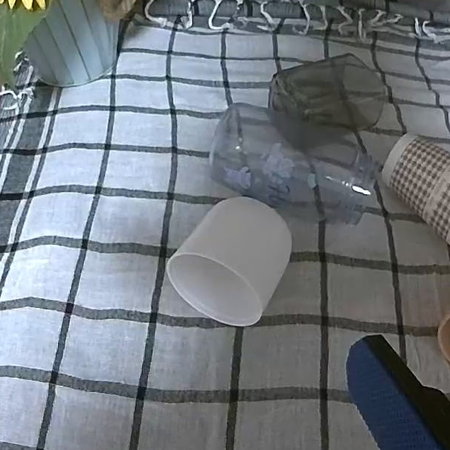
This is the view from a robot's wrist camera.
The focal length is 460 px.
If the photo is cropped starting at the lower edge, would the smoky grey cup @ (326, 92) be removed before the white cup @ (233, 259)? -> No
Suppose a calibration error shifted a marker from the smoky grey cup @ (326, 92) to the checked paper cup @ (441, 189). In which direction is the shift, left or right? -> Right
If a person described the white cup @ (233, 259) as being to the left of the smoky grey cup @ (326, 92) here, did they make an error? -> No
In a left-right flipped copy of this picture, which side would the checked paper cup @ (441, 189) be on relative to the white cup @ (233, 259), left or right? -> Left
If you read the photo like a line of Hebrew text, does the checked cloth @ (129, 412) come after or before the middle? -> After
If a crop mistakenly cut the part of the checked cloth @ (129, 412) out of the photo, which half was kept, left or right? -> Right
